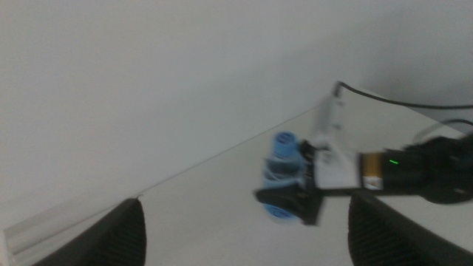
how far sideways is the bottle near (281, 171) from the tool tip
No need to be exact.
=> 6 cm right
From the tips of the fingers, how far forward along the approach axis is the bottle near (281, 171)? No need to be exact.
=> 29 cm
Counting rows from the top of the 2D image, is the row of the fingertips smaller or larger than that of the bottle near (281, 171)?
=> larger
